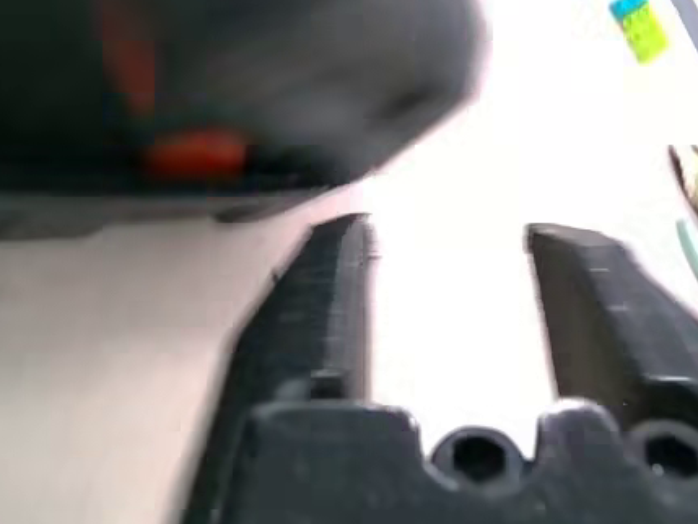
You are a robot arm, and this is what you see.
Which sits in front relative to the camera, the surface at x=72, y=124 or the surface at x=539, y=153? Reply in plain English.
The surface at x=72, y=124 is the nearer one.
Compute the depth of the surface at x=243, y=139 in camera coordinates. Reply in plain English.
It's 0.131 m away.
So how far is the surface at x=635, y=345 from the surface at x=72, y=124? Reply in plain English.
Approximately 0.097 m.
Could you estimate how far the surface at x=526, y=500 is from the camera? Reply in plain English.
Somewhere near 0.050 m.
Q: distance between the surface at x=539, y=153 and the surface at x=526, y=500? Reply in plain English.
0.290 m
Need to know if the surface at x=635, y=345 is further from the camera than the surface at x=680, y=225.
no
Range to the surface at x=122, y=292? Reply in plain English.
Approximately 0.133 m.
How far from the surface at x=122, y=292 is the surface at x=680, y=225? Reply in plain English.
About 0.403 m.
